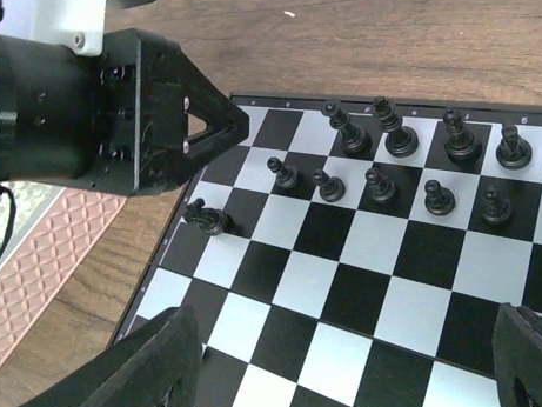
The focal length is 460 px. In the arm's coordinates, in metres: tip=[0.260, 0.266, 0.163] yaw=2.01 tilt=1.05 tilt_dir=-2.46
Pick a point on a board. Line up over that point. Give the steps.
Board: pixel (347, 311)
Spot straight below the gripper: (467, 400)
Offset right in the image ~ -0.054 m
Offset up in the image ~ 0.044 m
Image right, in the arm's axes = (cos(yaw), sin(yaw)) = (cos(2.01), sin(2.01)) = (-0.425, 0.905)
Image up, in the arm's axes = (-sin(yaw), cos(yaw)) = (-0.905, -0.425)
Move = offset right * image right + offset up * image up = -0.054 * (-0.425, 0.905) + 0.044 * (-0.905, -0.425) = (-0.017, -0.068) m
Target = tip + move = (0.260, 0.266) + (-0.017, -0.068) = (0.243, 0.198) m
Length of the move = sqrt((-0.017)**2 + (-0.068)**2) = 0.070 m
Lined up already (within 0.02 m)? 0.070 >= 0.02, so no
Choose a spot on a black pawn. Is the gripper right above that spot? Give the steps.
Black pawn: pixel (402, 141)
Spot straight below the gripper: (467, 400)
Offset right in the image ~ -0.015 m
Offset up in the image ~ 0.132 m
Image right, in the arm's axes = (cos(yaw), sin(yaw)) = (cos(2.01), sin(2.01)) = (-0.425, 0.905)
Image up, in the arm's axes = (-sin(yaw), cos(yaw)) = (-0.905, -0.425)
Move = offset right * image right + offset up * image up = -0.015 * (-0.425, 0.905) + 0.132 * (-0.905, -0.425) = (-0.113, -0.070) m
Target = tip + move = (0.260, 0.266) + (-0.113, -0.070) = (0.147, 0.196) m
Length of the move = sqrt((-0.113)**2 + (-0.070)**2) = 0.133 m
Lined up (within 0.02 m)? 0.133 >= 0.02, so no
